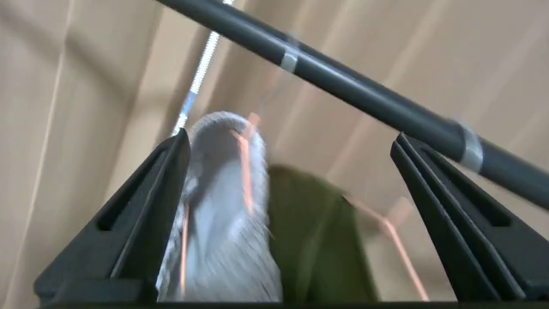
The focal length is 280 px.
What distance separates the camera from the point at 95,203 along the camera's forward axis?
0.587 meters
